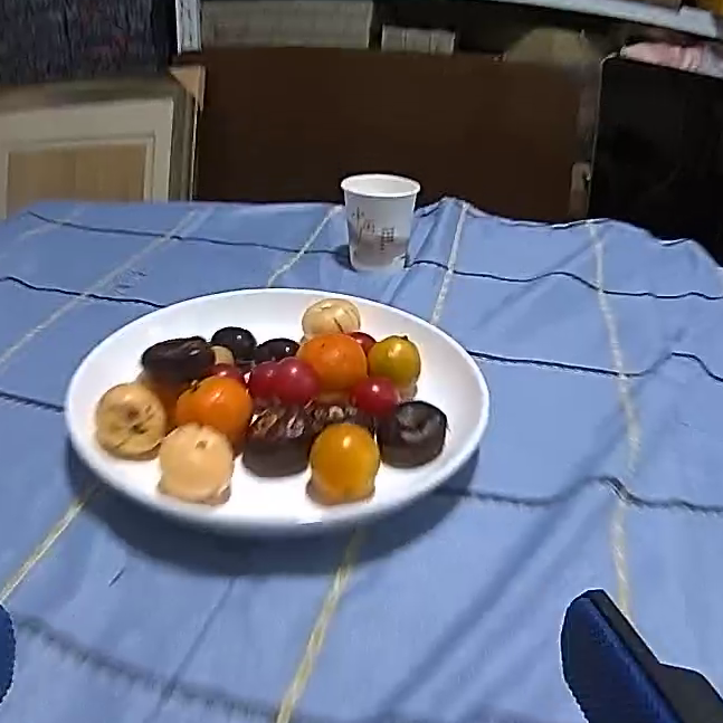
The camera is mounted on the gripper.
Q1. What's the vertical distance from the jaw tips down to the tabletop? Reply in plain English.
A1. The drop is 0.153m.

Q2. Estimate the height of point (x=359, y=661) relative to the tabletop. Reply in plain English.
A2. It's 0.000m up.

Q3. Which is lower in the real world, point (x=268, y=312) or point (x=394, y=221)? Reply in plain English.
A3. It's point (x=268, y=312).

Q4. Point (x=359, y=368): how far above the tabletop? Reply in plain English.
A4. It's 0.034m up.

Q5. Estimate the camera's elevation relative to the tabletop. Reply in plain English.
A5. The camera is at 0.255m.

